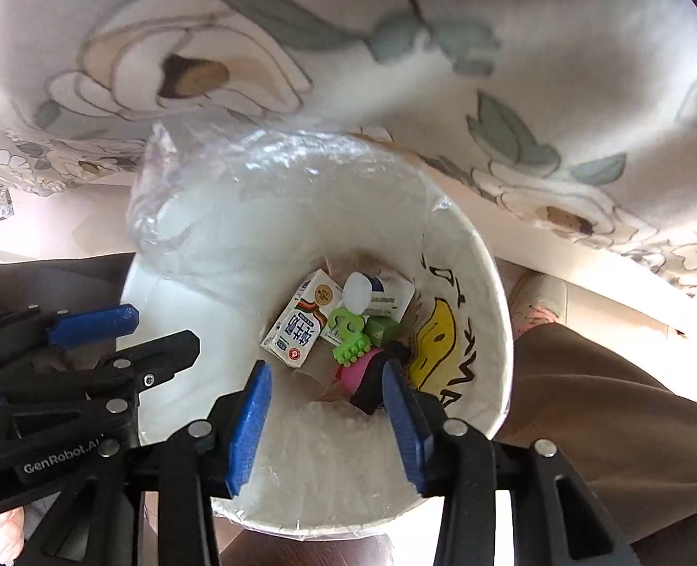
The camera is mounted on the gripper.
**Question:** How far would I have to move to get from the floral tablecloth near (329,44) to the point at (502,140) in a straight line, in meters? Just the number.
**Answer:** 0.055

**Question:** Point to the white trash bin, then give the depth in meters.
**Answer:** (207,276), 0.238 m

